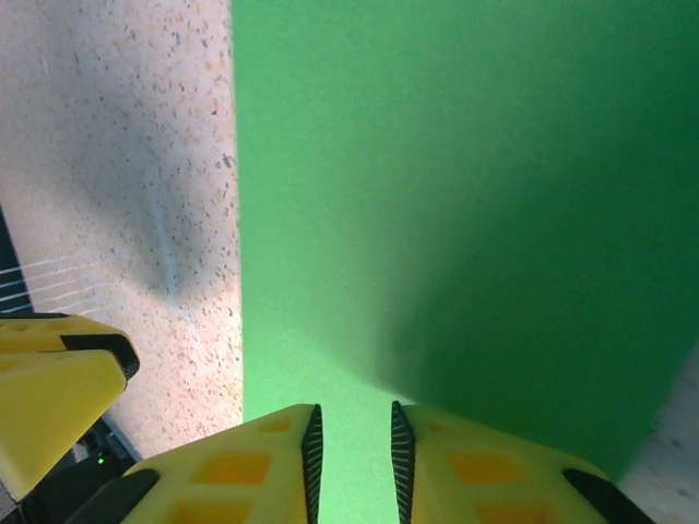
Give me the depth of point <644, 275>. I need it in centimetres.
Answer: 6.5 cm
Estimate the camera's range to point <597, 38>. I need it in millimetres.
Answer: 61 mm
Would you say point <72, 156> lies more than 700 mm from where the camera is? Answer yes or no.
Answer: no
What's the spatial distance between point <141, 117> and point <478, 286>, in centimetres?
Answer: 16.2 cm
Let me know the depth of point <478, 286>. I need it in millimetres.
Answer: 84 mm
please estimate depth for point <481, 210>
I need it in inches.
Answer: 3.2 in
